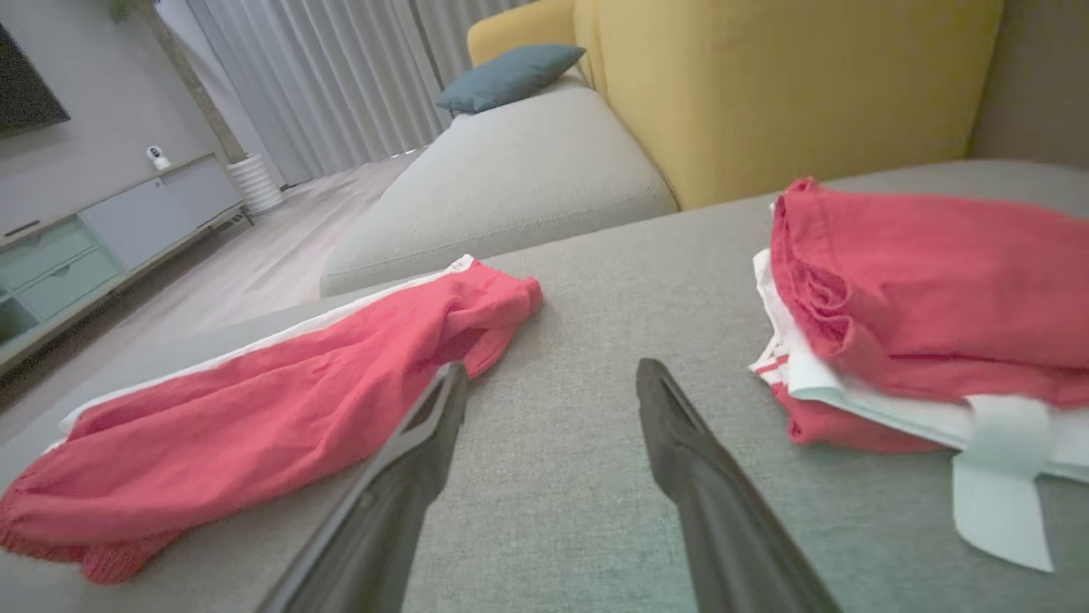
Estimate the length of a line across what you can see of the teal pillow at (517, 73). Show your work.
Real size ~ 55.3 cm
Opposite edges: (445, 108), (576, 46)
Apparent size = sqrt((576 - 445)**2 + (108 - 46)**2) = 145 px
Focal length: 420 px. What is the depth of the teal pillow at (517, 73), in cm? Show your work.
Distance = focal length * real size / apparent size = 420 * 55.3 / 145 = 160.2 cm
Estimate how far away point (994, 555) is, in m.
0.124
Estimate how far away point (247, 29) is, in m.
3.034
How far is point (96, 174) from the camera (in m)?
2.132
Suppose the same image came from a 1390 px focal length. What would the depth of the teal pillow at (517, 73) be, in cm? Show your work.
Distance = focal length * real size / apparent size = 1390 * 55.3 / 145 = 530.1 cm
